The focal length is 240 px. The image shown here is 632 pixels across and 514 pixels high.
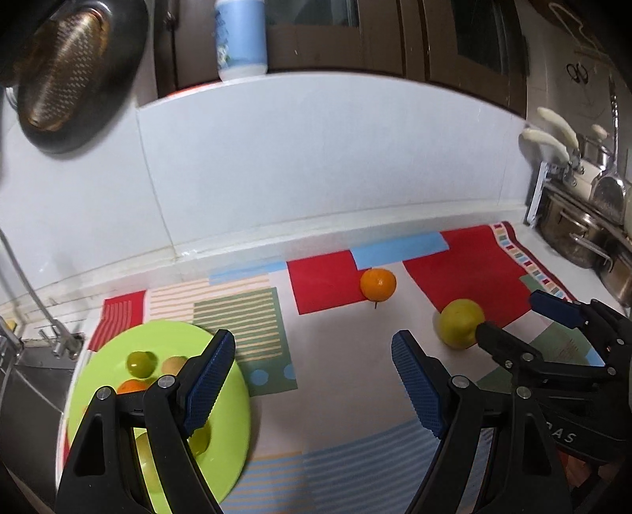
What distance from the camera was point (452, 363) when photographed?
19.8 centimetres

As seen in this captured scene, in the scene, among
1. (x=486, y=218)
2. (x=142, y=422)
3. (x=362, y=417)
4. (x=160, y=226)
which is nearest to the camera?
(x=142, y=422)

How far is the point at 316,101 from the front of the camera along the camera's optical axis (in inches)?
9.05

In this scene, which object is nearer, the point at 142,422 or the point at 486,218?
the point at 142,422

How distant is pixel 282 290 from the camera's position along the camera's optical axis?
292 mm

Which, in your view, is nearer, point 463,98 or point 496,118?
point 463,98

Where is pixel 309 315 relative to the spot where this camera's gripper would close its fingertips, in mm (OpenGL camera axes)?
(-3, -17, -134)

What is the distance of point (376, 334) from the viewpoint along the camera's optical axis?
239 mm

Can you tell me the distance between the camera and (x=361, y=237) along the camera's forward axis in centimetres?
33.6

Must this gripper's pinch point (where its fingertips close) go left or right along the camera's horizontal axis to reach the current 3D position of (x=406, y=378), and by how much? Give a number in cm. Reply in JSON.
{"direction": "right", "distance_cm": 4.1}

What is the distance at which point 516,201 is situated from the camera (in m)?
0.400

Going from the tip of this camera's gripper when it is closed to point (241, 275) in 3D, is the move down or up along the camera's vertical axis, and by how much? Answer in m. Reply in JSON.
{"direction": "up", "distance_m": 0.026}

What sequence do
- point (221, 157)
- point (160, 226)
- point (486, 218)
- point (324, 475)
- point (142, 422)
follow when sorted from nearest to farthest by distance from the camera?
point (142, 422)
point (324, 475)
point (221, 157)
point (160, 226)
point (486, 218)

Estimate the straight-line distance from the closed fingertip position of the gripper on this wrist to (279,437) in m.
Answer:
0.107

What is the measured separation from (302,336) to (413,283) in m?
0.158

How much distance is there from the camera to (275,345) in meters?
0.234

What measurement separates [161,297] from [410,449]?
0.332 m

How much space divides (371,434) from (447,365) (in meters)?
0.102

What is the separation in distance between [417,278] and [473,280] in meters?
0.087

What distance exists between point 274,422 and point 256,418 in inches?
0.62

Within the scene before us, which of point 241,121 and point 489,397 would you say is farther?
point 241,121

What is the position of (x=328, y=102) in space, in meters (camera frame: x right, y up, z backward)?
(0.018, 0.192, -0.233)

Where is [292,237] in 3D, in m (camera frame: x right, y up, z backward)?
(-0.028, 0.041, -0.318)

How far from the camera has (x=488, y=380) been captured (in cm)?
17.3

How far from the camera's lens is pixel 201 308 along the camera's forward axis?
274 mm

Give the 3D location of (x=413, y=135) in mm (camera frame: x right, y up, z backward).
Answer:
(139, 184, -278)

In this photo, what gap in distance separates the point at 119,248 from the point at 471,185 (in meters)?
0.579
